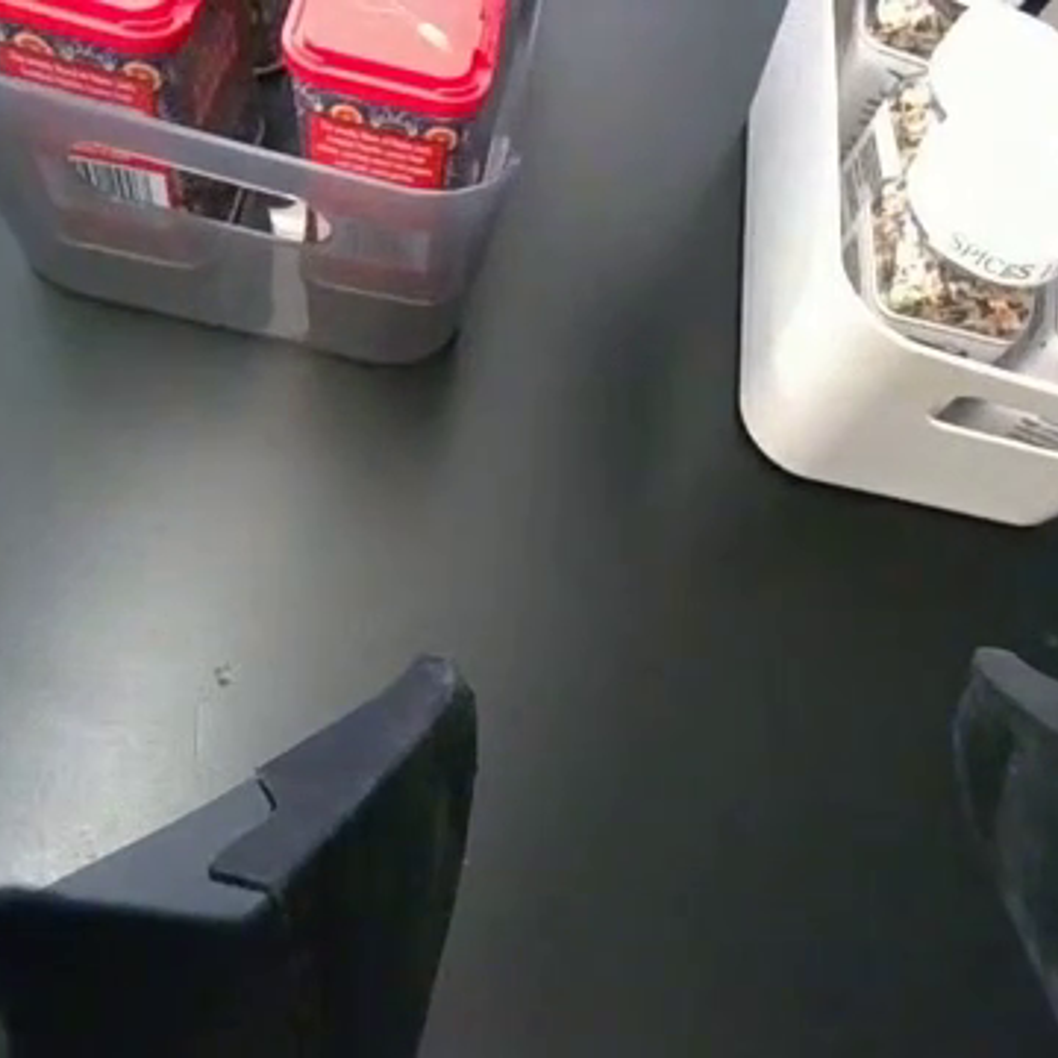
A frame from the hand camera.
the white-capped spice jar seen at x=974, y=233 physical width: 4cm
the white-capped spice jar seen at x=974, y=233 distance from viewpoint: 22cm
